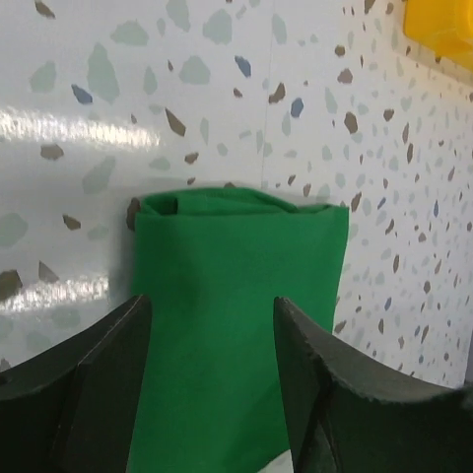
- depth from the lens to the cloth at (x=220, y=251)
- 220 mm
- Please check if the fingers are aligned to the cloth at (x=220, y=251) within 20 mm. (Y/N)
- N
